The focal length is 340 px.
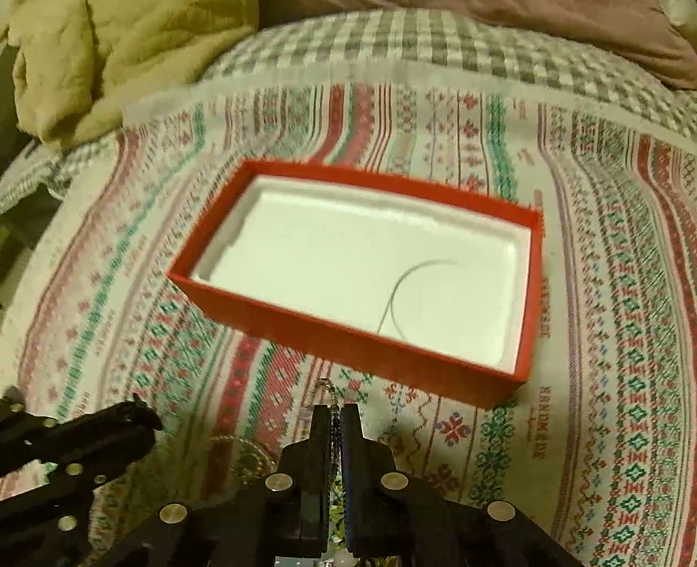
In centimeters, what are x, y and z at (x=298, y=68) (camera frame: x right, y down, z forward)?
(-5.0, -23.0, 30.8)

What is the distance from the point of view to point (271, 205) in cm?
20.8

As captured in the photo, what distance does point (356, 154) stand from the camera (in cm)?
27.8

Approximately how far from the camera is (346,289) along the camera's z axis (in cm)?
17.0

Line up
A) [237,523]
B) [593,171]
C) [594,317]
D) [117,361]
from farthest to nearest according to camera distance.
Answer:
[593,171], [117,361], [594,317], [237,523]

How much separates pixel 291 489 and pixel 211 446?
0.125 m

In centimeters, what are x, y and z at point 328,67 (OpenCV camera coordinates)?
(-1.8, -22.2, 29.9)

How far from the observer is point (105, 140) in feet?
1.332

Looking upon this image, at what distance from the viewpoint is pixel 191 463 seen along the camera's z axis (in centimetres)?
16.5

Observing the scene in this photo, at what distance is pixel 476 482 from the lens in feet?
0.459

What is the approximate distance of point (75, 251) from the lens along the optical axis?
307 millimetres

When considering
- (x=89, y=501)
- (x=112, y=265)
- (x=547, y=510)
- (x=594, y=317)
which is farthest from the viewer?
(x=112, y=265)

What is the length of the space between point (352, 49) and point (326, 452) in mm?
384

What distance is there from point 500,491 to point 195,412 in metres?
0.178

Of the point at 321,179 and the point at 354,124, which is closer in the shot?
the point at 321,179

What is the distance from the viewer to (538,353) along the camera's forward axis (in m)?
0.171

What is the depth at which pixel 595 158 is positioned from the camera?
0.247 meters

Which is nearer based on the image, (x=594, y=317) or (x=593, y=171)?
(x=594, y=317)

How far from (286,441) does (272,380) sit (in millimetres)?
36

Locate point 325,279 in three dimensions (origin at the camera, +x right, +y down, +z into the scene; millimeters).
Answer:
(-12, -2, 175)

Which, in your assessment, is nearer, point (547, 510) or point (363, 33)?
point (547, 510)

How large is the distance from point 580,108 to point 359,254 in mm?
271

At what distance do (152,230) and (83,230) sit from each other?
6.58 inches
